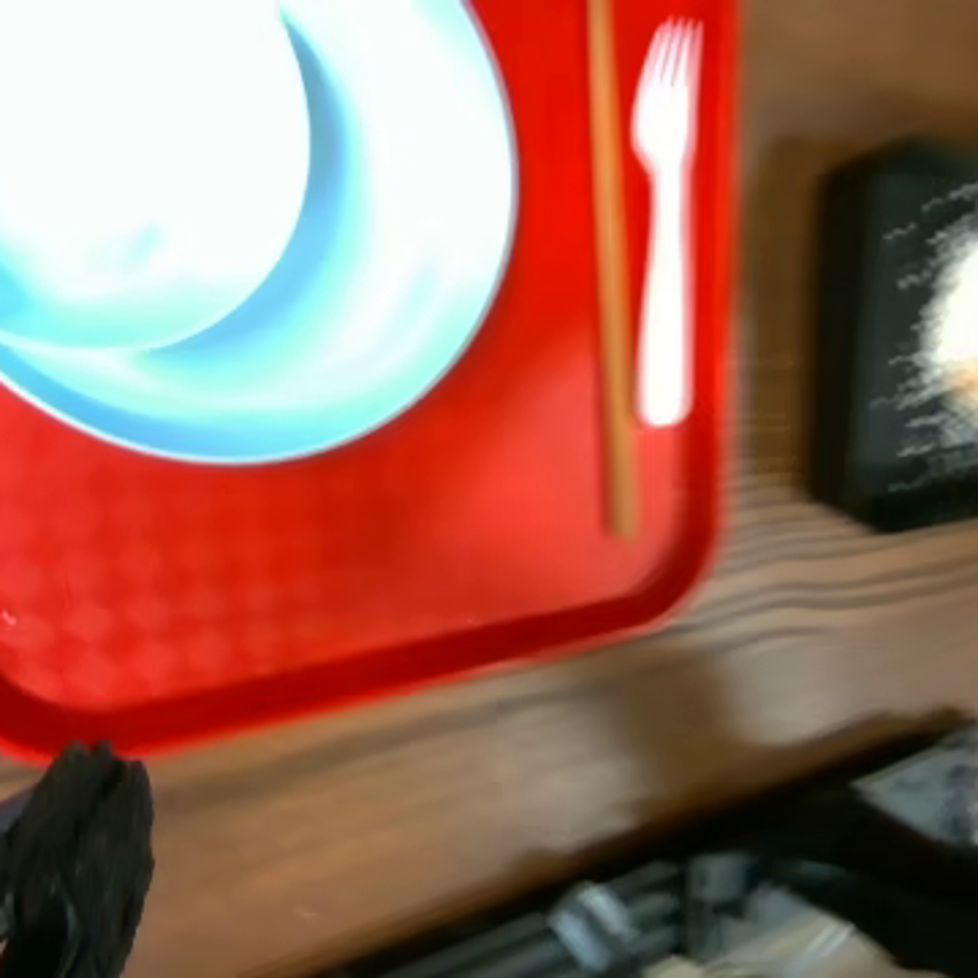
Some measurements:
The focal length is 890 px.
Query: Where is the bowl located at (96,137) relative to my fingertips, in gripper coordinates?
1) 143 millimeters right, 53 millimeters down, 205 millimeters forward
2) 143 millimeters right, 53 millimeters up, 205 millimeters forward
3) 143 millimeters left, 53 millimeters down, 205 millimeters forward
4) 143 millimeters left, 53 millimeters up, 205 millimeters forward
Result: 4
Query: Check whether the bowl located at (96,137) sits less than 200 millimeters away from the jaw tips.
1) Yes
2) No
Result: 2
